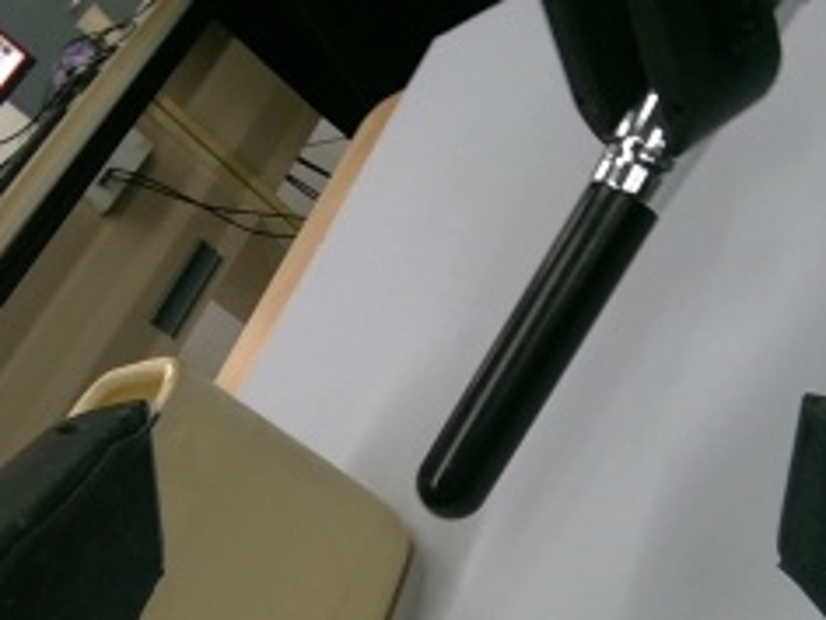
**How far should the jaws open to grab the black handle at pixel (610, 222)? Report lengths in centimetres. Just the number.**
1.5

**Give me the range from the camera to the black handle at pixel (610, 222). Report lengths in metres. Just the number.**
0.155

